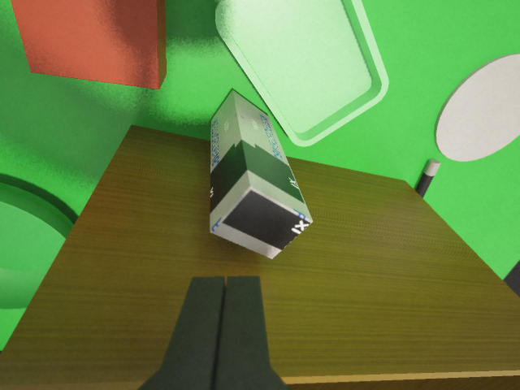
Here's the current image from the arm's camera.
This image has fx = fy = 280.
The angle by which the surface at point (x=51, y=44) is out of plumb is 90°.
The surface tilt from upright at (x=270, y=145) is 0°.
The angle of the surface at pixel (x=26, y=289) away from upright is 25°.
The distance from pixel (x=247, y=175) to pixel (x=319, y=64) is 136 millimeters.
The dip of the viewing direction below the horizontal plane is 52°.
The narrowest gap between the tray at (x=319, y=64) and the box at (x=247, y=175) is 5 millimeters.
